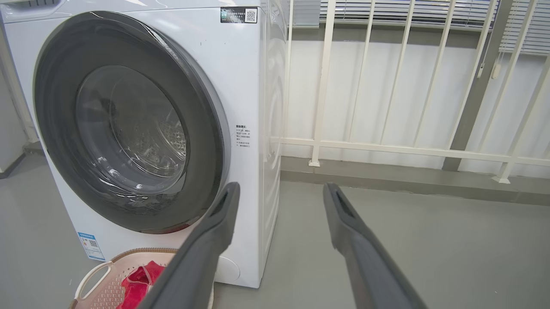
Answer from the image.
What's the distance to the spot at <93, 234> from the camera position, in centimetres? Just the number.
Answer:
65.6
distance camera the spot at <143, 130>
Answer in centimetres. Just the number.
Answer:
51.9
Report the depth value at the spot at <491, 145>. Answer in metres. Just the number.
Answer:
1.240
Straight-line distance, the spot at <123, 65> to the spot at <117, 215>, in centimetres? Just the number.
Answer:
37.6
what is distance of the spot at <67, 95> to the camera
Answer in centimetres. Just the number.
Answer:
47.0
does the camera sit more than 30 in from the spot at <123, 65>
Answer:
nope
